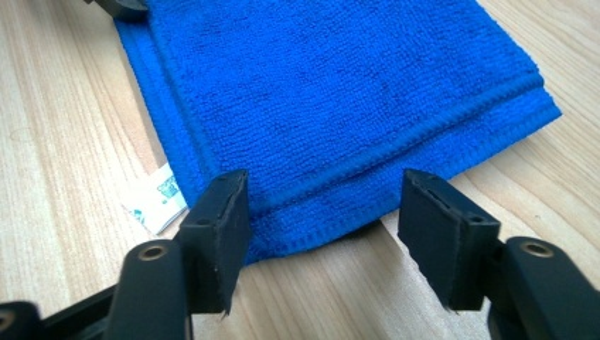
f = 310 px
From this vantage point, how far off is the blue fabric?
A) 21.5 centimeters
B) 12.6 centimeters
B
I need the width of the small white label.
1.8 centimeters
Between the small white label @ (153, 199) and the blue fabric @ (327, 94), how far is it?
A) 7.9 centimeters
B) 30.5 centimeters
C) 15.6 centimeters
A
